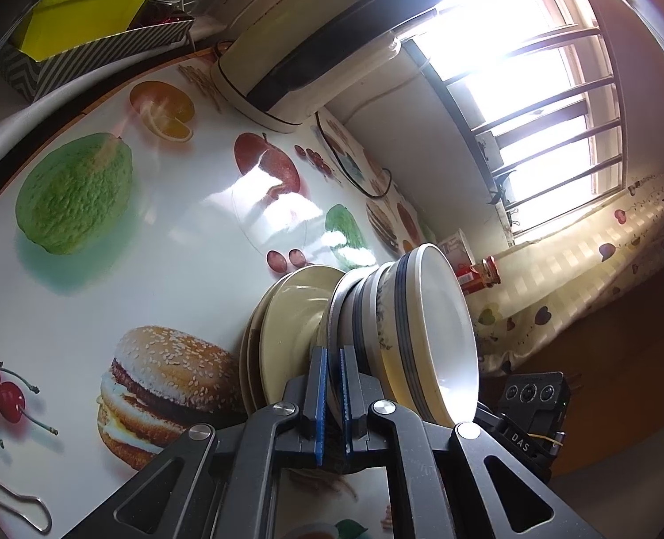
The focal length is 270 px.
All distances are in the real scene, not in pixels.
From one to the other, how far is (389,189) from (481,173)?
0.876ft

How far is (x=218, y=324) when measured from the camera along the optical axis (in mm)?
150

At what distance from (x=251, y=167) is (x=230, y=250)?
0.09 metres

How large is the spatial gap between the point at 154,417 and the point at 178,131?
7.84 inches

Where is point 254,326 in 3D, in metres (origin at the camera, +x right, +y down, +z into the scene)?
(-0.042, 0.031, 0.140)

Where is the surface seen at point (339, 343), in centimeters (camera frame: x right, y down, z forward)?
(0.4, 3.6, 12.9)

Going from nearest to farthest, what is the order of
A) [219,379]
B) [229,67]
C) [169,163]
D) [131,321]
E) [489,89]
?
[131,321], [219,379], [169,163], [229,67], [489,89]

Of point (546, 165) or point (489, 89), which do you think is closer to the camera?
point (489, 89)

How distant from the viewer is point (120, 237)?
11.6 cm

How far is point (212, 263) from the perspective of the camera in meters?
0.16

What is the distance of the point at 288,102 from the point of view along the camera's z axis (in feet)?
0.82

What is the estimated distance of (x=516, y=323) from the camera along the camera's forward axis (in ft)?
2.50

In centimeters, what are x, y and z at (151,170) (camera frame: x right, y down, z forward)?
(-12.0, -6.8, 14.4)

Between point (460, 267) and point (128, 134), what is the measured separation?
61.6 cm

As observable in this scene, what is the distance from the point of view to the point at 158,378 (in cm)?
10.9

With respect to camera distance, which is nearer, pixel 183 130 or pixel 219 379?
pixel 219 379

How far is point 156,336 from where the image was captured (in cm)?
11.7

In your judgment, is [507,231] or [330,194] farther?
[507,231]

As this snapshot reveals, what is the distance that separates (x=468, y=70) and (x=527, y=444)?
2.011 feet

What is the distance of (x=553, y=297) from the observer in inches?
24.94

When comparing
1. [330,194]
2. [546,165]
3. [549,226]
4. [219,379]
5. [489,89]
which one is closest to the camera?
[219,379]

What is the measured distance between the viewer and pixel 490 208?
0.66 meters

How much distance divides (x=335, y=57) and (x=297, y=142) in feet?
0.52
